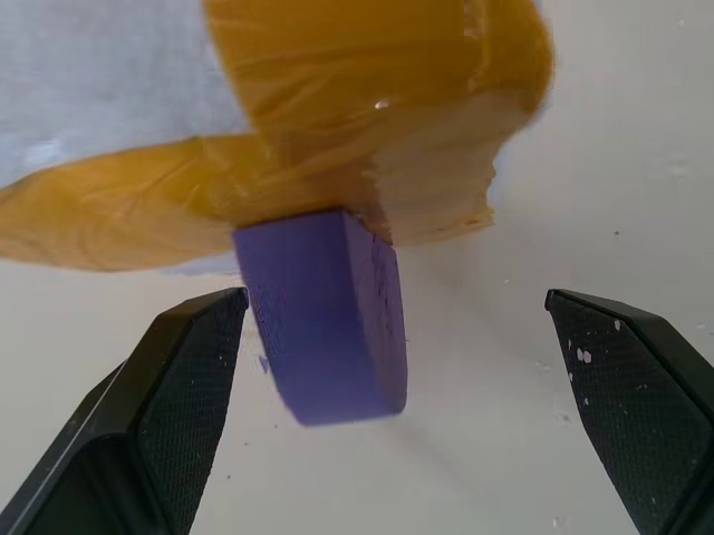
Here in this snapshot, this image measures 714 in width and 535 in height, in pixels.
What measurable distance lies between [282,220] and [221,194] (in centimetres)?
1.3

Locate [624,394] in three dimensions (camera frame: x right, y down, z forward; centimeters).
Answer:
(4.7, 2.2, 7.7)

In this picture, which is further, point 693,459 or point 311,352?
point 311,352

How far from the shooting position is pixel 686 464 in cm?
6.2

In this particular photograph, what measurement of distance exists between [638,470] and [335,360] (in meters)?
0.056

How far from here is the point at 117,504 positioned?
2.34 inches

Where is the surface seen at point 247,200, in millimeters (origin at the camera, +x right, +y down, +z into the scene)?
(-18, -12, 74)

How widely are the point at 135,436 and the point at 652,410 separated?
0.256 feet

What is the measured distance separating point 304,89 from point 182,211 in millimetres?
32

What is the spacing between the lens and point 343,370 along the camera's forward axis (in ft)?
0.289

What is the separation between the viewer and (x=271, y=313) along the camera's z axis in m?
0.086

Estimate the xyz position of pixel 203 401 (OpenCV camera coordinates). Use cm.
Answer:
(-2.7, 2.3, 7.7)

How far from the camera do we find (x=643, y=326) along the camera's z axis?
0.076 metres

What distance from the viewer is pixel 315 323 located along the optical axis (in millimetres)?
85

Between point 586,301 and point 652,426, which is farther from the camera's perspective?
point 586,301

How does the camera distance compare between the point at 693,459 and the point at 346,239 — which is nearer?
the point at 693,459

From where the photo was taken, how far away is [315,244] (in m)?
0.082

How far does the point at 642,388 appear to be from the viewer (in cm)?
7.2

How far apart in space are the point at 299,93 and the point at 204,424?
2.30 inches

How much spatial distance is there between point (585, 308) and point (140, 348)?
0.084 m

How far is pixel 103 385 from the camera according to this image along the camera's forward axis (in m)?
0.064
